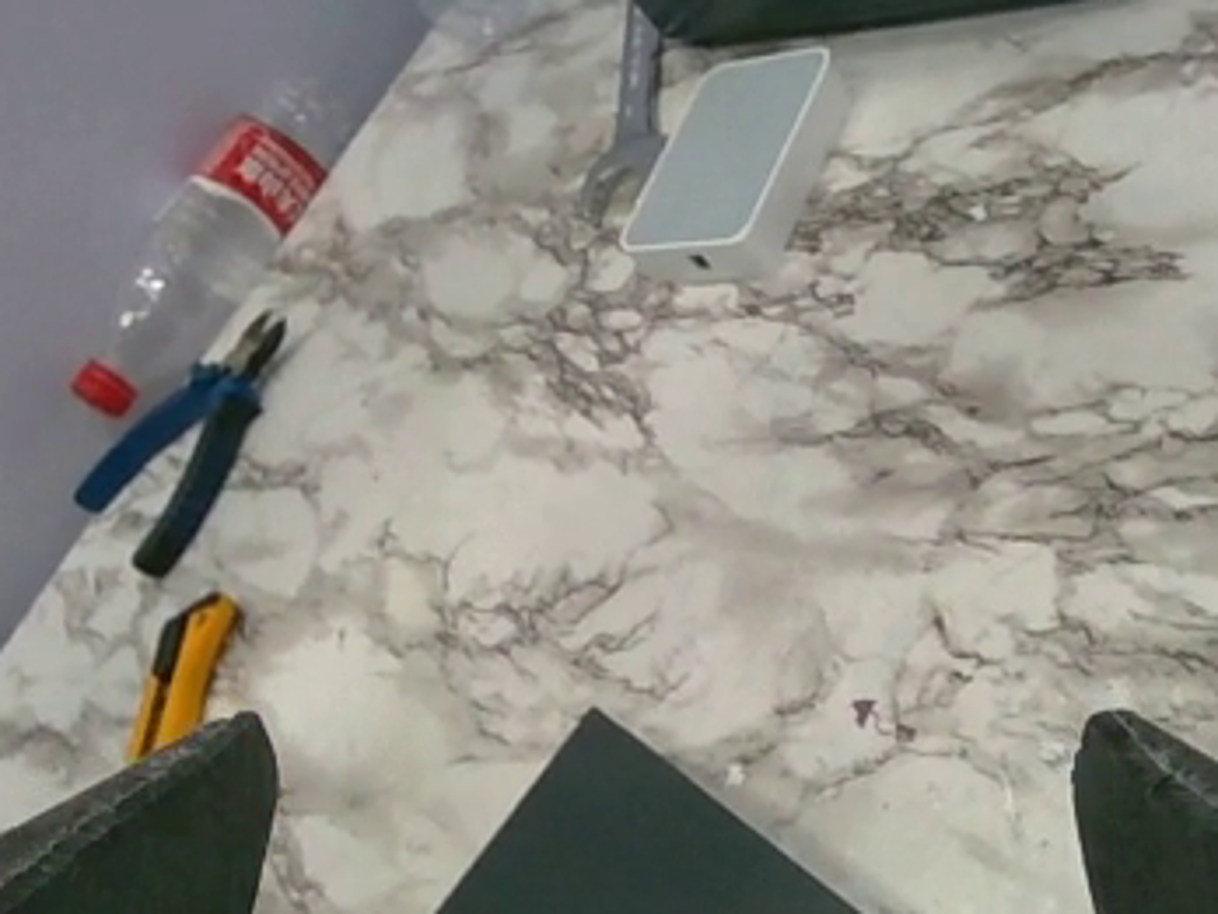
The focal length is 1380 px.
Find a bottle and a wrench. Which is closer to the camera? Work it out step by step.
Bottle: pixel (215, 236), depth ≈ 76.8 cm
Wrench: pixel (635, 141), depth ≈ 63.3 cm
Comparison: 63.3 < 76.8
Closer to the camera: wrench
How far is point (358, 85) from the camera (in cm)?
85.1
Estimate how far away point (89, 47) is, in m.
0.74
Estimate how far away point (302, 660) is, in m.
0.57
